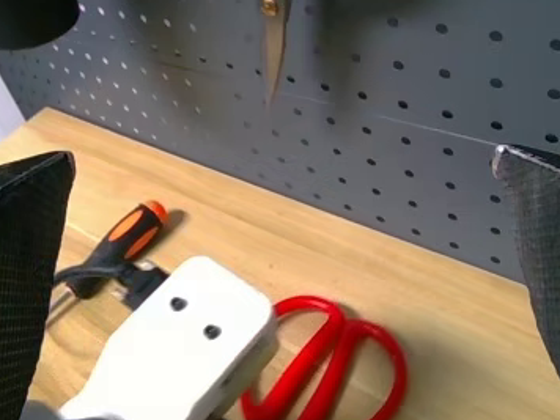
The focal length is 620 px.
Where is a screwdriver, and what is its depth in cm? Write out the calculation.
Location: (142, 224)
Edges: (70, 289), (165, 209)
Size in the image = √((165 - 70)² + (289 - 209)²) = 124 px
True size ≈ 8.5 cm
Distance = focal length × true size / size in the image = 620 × 8.5 / 124 = 42.5 cm
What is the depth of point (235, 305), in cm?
23.0
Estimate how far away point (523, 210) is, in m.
0.097
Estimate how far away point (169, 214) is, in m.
0.465
